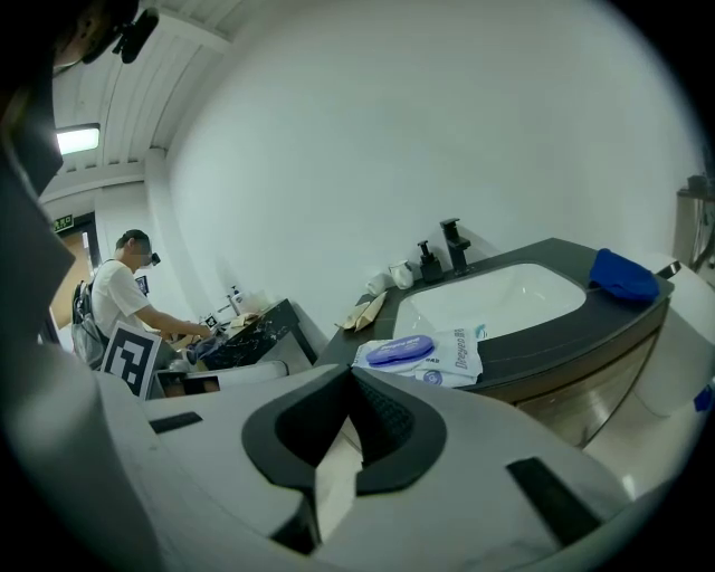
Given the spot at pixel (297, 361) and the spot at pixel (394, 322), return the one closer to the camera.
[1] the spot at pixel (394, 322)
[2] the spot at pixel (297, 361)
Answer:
1
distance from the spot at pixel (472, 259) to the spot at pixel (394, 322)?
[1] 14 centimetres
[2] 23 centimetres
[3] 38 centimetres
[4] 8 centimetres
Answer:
3
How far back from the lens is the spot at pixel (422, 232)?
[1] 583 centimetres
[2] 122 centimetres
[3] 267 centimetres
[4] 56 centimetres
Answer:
4
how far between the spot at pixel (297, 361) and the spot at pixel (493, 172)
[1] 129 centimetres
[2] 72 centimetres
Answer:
1
